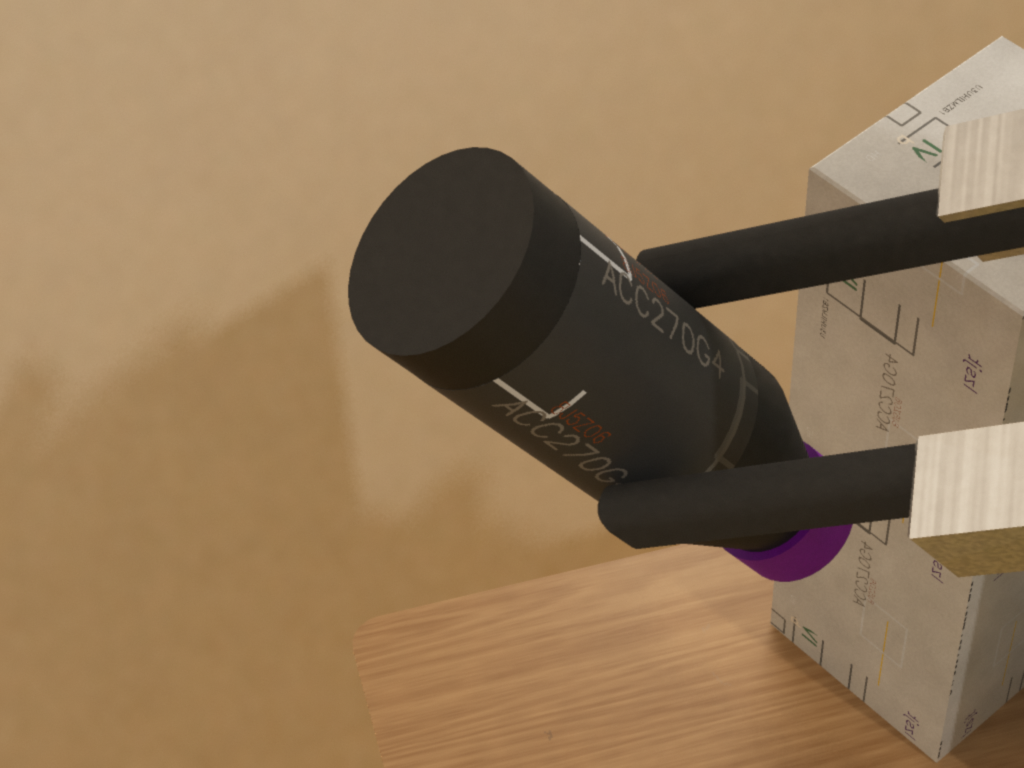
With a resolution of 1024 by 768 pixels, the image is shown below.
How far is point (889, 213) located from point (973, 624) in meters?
0.237

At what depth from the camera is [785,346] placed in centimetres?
127.3

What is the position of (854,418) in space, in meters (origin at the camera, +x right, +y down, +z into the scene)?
(0.094, 0.009, 0.633)

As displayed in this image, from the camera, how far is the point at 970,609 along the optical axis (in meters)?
0.643

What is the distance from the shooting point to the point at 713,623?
739mm

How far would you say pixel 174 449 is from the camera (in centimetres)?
103.6

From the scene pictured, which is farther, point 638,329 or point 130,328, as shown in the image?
point 130,328

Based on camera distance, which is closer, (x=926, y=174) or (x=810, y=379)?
(x=926, y=174)

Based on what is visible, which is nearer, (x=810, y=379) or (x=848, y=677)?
(x=810, y=379)

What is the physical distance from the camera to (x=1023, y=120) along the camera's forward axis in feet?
1.426

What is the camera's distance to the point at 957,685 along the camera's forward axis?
0.673 metres

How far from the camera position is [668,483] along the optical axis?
0.450 metres

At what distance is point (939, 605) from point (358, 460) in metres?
0.508

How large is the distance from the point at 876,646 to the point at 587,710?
0.093m

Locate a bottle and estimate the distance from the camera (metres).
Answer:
(568,343), 0.429 metres

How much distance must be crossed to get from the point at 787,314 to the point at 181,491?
0.369 meters

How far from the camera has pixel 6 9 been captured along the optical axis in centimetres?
82.8

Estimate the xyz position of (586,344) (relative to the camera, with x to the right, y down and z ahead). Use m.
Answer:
(0.014, -0.007, 0.432)
